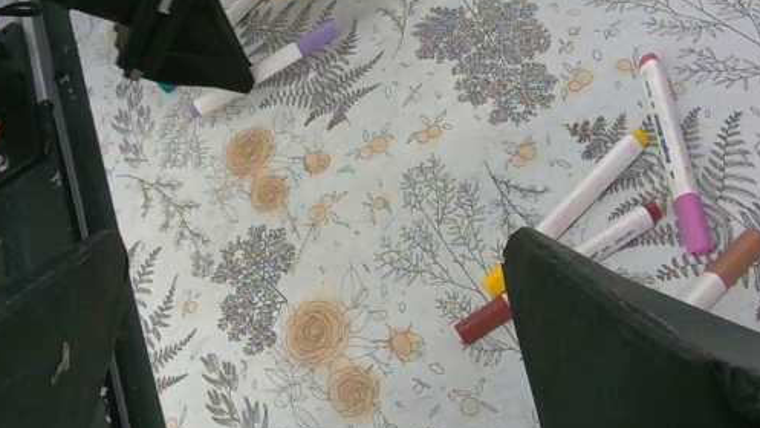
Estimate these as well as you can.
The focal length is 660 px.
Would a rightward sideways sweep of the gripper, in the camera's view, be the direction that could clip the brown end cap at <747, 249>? yes
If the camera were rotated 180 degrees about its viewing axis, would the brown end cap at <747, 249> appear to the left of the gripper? yes
